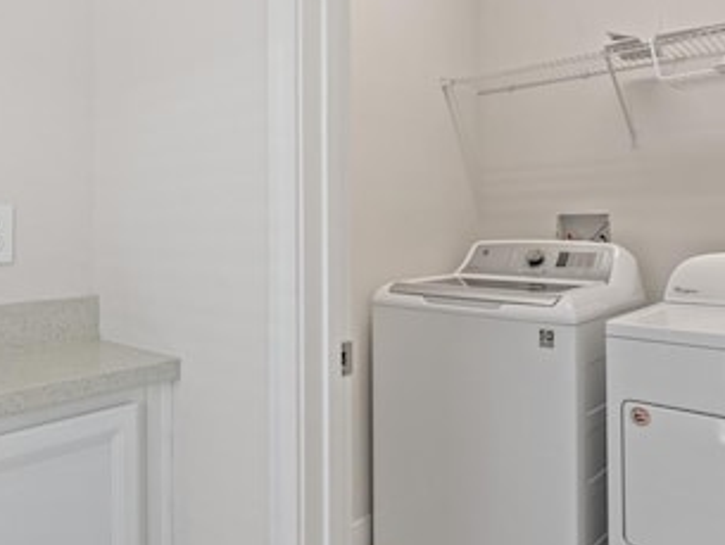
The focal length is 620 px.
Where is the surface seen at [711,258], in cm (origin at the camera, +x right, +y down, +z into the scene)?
(99, -5, 193)

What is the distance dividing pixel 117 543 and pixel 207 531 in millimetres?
160

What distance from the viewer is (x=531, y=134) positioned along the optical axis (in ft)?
8.24

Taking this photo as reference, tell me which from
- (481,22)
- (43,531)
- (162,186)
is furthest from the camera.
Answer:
(481,22)

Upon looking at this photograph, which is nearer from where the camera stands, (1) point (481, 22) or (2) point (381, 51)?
(2) point (381, 51)

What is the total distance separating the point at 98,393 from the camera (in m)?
1.04

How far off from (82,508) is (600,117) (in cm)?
212

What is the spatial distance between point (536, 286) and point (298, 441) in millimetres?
1213

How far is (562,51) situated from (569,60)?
137 mm

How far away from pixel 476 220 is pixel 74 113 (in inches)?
68.9

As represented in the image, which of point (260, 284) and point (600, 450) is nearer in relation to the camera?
point (260, 284)

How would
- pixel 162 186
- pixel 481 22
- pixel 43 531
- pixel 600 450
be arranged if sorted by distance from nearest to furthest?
pixel 43 531 < pixel 162 186 < pixel 600 450 < pixel 481 22

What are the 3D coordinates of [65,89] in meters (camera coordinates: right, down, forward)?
(-0.66, -0.41, 1.28)

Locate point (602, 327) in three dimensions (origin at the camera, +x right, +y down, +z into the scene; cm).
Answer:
(64, 14, 181)

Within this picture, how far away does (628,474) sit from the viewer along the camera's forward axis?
162cm

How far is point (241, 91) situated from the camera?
1.00m

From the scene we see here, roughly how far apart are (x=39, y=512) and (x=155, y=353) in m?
0.34

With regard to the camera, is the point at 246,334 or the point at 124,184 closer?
the point at 246,334

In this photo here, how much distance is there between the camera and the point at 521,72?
2406mm

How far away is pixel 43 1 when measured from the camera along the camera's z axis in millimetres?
1232

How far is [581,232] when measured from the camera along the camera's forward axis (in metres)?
2.42

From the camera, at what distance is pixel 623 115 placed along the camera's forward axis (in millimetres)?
2297

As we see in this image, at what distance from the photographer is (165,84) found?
3.73ft
